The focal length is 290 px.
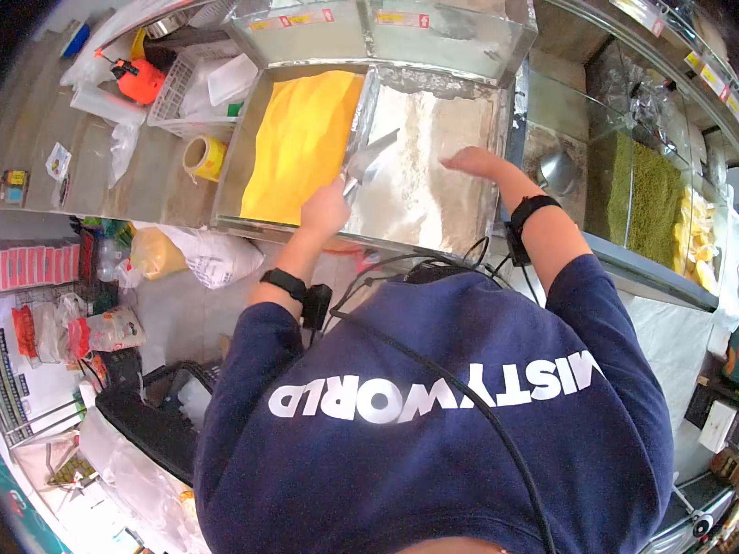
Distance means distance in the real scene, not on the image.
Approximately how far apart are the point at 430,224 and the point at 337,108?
359 millimetres

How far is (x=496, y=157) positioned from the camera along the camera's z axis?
391 mm

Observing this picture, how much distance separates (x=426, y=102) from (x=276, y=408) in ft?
2.278

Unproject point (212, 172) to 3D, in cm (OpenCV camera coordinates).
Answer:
(-40.0, -26.7, 60.8)

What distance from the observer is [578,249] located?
0.828 ft

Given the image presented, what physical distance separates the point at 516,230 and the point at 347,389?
29.1 centimetres

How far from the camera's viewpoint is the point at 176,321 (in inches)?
61.80

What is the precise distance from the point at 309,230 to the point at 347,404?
0.905 feet

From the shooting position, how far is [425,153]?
61.8 centimetres

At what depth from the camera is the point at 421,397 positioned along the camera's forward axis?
0.185 meters

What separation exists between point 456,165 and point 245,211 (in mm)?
514

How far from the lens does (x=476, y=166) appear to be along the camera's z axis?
408mm

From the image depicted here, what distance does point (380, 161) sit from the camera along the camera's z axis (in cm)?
66.8

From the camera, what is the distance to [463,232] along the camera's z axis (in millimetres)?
574

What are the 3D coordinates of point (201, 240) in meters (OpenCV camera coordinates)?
(-0.794, -0.178, 1.169)

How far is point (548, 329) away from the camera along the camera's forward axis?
198 mm

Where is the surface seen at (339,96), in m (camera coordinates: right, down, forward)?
(-0.077, -0.432, 0.576)
